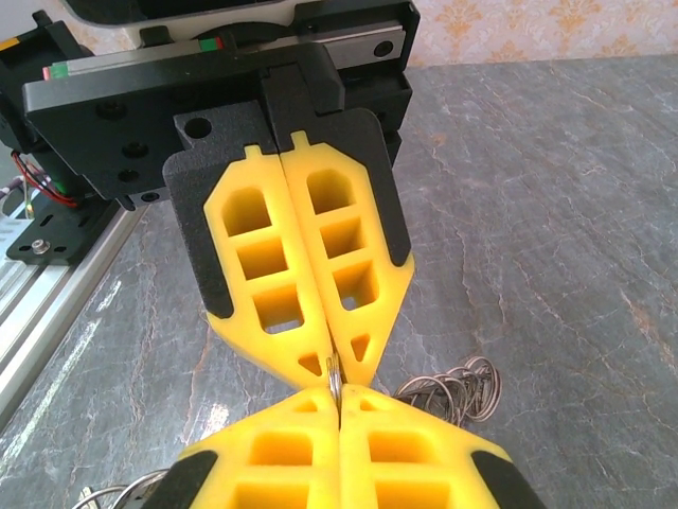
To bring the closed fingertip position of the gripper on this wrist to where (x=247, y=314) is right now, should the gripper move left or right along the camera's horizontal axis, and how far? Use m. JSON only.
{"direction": "left", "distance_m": 0.022}

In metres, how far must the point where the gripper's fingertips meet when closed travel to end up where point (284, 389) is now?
0.172

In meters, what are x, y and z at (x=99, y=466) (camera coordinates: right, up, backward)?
(-0.139, -0.123, -0.234)

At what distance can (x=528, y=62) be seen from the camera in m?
0.509

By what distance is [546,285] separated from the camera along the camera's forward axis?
28.4 centimetres

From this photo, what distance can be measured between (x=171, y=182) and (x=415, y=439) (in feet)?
0.238

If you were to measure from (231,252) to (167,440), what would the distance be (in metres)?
0.199

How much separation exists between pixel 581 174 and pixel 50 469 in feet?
1.444

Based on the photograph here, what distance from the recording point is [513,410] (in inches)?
9.06

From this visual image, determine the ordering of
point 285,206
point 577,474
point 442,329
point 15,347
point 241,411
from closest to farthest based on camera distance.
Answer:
point 285,206, point 577,474, point 241,411, point 442,329, point 15,347

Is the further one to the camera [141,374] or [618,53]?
[618,53]

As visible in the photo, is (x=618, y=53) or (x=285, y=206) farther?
(x=618, y=53)

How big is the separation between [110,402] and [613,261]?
1.157 feet

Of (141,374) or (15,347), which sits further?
(15,347)

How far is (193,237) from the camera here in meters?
0.092

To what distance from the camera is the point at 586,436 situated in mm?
217

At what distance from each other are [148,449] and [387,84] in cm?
23.5

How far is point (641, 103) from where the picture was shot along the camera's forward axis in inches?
16.69

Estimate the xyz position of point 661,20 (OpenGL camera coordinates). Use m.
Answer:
(0.393, 0.284, -0.509)

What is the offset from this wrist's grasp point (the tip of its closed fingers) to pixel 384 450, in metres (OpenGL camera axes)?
(0.007, 0.001, 0.022)

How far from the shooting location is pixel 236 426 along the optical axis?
7.2 centimetres

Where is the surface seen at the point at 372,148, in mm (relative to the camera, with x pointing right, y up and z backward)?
(7, 25, -102)

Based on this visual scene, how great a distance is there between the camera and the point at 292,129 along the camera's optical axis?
98mm

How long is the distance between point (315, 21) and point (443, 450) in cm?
10.6

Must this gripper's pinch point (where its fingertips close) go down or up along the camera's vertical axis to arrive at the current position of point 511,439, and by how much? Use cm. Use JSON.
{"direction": "down", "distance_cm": 6.6}

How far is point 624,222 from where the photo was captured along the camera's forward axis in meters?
0.316

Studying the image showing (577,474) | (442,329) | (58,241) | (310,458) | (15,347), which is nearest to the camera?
(310,458)
